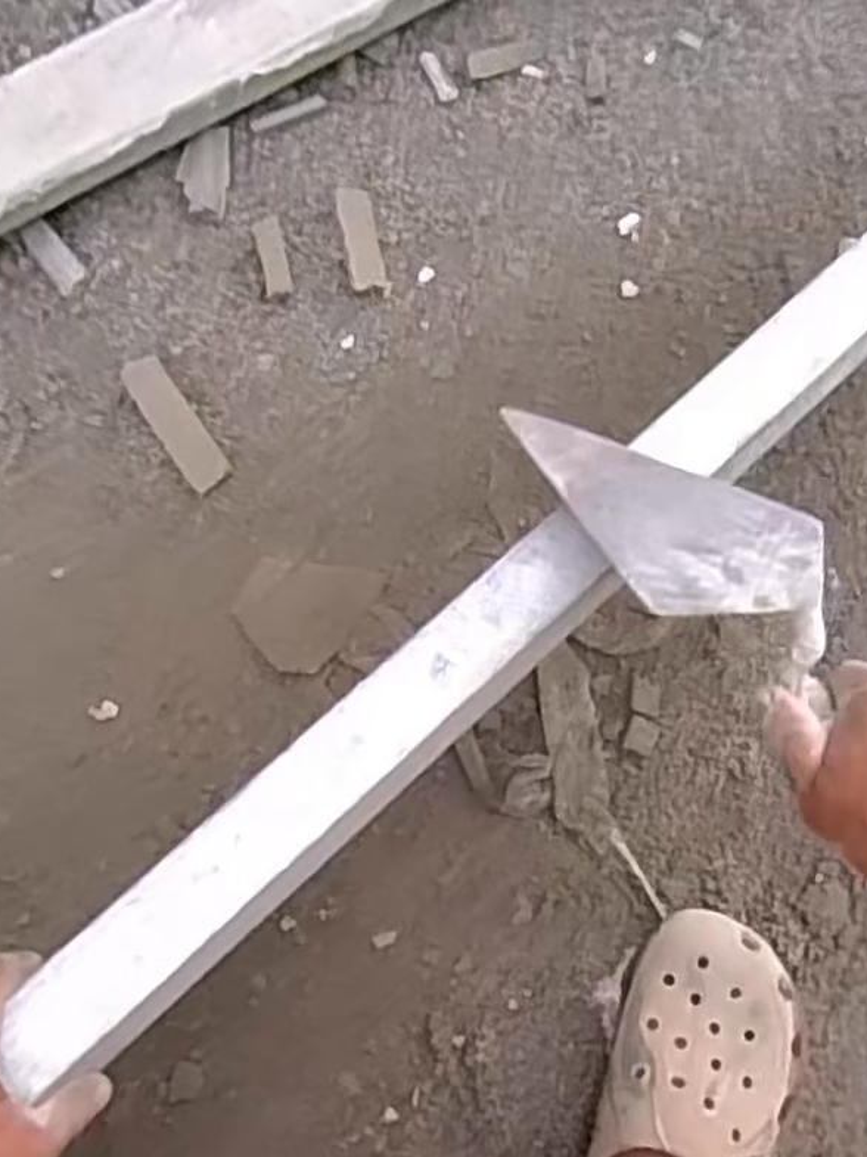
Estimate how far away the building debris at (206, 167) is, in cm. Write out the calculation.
Opposite edges: (217, 127), (216, 220)
Physical span ≈ 7.0 cm
Span in pixels = √((217 − 216)² + (220 − 127)²) = 93 px
Focal length ≈ 1060 px
Distance from the camera = focal length × physical span ÷ span in pixels = 1060 × 7.0 ÷ 93 = 79.8 cm
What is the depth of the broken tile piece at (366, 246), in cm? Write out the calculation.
Opposite edges: (348, 187), (371, 290)
Physical span ≈ 8.0 cm
Span in pixels = √((371 − 348)² + (290 − 187)²) = 106 px
Distance from the camera = focal length × physical span ÷ span in pixels = 1060 × 8.0 ÷ 106 = 80.0 cm
